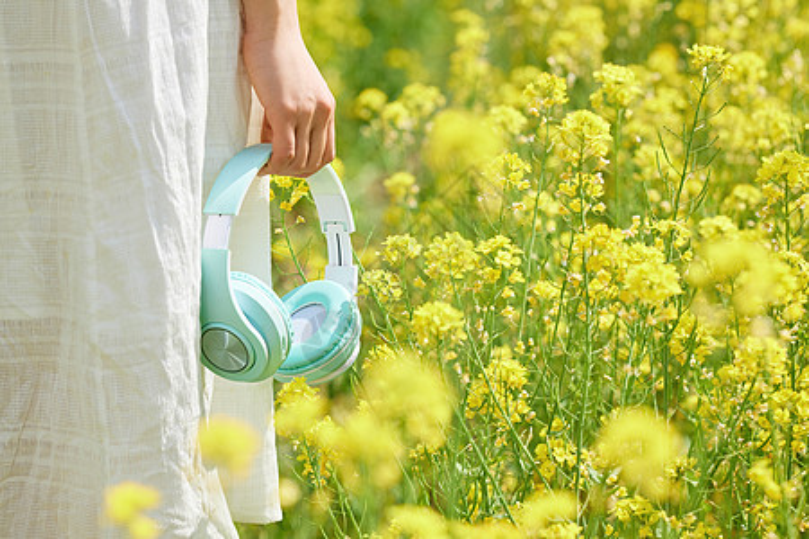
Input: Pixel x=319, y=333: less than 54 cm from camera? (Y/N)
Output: N
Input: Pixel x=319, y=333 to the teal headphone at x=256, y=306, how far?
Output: They're about 11.4 cm apart.
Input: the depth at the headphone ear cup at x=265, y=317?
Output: Close to 117.1 cm.
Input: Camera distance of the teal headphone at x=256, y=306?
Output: Roughly 117.3 cm from the viewpoint.
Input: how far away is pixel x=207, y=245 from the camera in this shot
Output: The depth is 116.6 cm.
